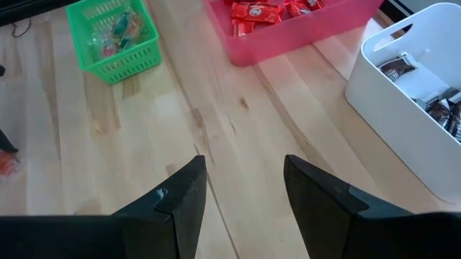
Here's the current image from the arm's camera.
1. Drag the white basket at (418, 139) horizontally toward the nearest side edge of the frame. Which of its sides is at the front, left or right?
right
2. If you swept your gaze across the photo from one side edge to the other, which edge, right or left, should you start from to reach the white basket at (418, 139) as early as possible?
right
